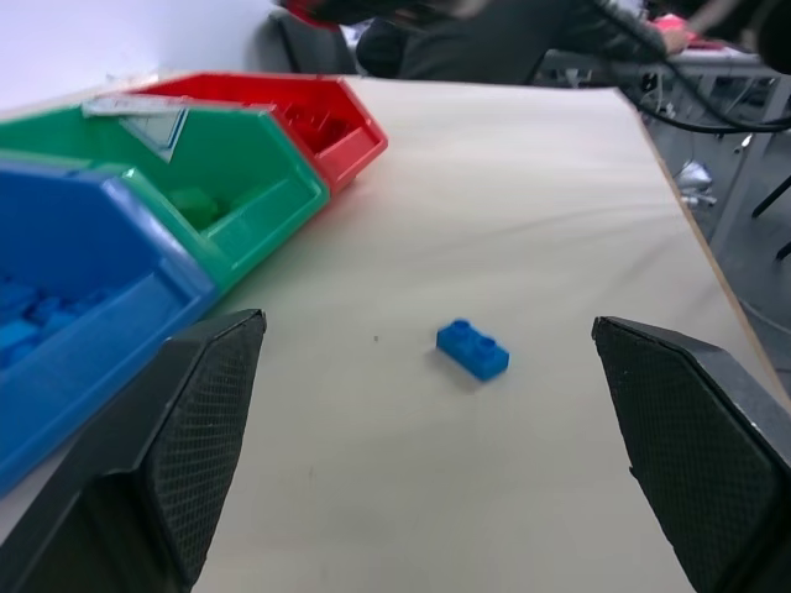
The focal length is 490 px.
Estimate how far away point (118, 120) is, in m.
0.307
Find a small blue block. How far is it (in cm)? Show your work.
Location: (460, 340)
Edges: (444, 327), (501, 371)
Size in pixels = sqrt((501 - 444)^2 + (371 - 327)^2) = 72 px
True size: about 3.1 cm
Distance from the camera = focal length * true size / size in pixels = 490 * 3.1 / 72 = 21.1 cm
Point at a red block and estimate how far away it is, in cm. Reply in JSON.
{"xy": [319, 111], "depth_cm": 38.7}
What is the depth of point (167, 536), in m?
0.060
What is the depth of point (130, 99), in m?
0.308
